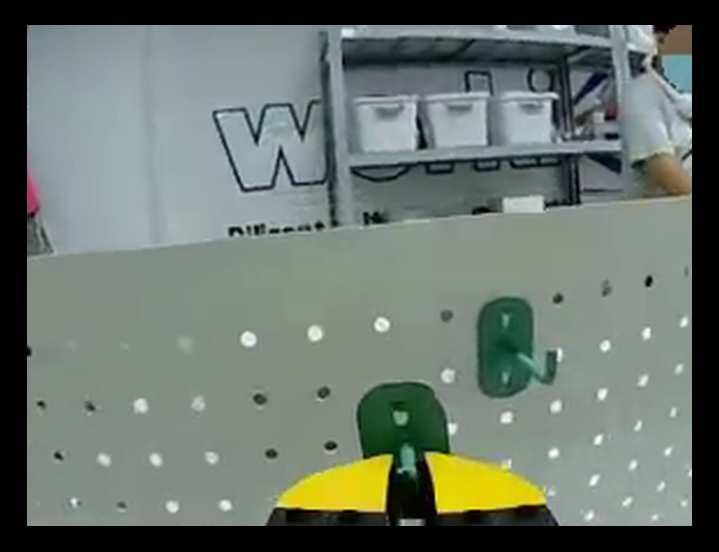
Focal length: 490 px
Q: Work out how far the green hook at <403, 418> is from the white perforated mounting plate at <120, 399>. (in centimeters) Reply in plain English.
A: The green hook at <403, 418> and the white perforated mounting plate at <120, 399> are 12.5 cm apart.
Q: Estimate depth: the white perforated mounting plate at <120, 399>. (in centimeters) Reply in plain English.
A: The white perforated mounting plate at <120, 399> appears at a camera distance of 18.5 cm.
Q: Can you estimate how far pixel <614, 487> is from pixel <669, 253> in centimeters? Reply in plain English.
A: Straight-line distance, pixel <669, 253> to pixel <614, 487>: 12.9 cm.
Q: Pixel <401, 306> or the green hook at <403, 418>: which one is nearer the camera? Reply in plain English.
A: Measured from the camera, the closer of pixel <401, 306> and the green hook at <403, 418> is the green hook at <403, 418>.
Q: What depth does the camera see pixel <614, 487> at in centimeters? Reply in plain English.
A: Pixel <614, 487> has a depth from the camera of 22.3 cm.
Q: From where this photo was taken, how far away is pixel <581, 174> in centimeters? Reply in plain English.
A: The estimated depth of pixel <581, 174> from the camera is 288.0 cm.
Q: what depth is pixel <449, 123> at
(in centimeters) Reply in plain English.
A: The distance between the lens and pixel <449, 123> is 214.5 cm.
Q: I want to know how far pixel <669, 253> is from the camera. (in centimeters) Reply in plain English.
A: In camera coordinates, pixel <669, 253> has a depth of 20.2 cm.
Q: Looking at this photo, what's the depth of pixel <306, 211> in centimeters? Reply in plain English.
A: The distance from the camera to pixel <306, 211> is 265.8 cm.
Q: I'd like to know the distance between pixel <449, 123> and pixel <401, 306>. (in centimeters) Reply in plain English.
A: Measured in 3D, the distance from pixel <449, 123> to pixel <401, 306> is 211.4 cm.
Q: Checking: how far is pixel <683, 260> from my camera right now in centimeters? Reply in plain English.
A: The depth at pixel <683, 260> is 20.4 cm.
